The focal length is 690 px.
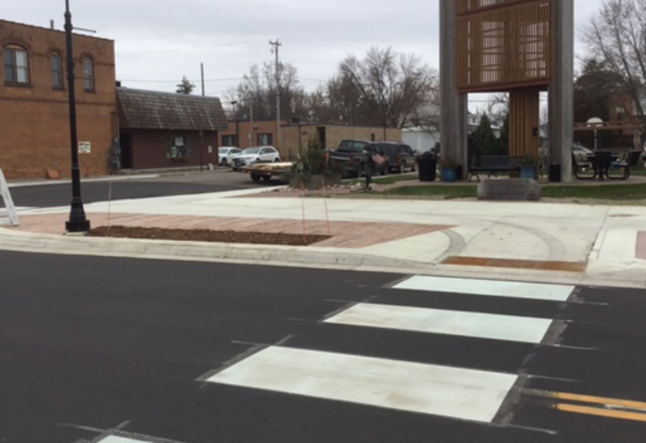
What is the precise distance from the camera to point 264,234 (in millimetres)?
12684

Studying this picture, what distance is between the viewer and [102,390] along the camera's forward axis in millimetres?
5016

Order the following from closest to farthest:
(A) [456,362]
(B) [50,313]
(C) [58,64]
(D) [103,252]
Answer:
(A) [456,362] < (B) [50,313] < (D) [103,252] < (C) [58,64]

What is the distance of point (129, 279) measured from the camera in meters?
9.42

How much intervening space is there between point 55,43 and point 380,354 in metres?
39.6

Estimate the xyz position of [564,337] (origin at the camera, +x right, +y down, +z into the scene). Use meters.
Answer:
(2.18, 1.05, 6.34)

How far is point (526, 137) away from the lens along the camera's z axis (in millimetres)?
23216

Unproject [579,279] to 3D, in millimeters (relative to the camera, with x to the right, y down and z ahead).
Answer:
(3303, 753, 9022)

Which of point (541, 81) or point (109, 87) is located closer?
point (541, 81)

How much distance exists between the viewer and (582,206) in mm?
16178

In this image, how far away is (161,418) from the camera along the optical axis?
176 inches

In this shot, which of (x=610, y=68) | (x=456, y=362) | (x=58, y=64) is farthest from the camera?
(x=610, y=68)

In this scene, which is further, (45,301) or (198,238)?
(198,238)

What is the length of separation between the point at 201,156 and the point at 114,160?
27.5 feet

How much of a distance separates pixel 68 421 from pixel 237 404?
1103mm

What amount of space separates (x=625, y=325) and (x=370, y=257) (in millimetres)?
4364

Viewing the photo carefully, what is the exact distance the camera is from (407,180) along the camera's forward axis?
26172 millimetres

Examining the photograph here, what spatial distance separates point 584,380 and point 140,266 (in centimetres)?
726

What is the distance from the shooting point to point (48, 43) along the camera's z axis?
3966 centimetres

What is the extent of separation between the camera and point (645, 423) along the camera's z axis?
4.37 m

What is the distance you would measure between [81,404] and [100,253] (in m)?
7.75

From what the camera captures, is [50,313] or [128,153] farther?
[128,153]

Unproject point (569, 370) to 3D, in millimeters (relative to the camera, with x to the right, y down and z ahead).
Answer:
(1904, 1154, 5415)
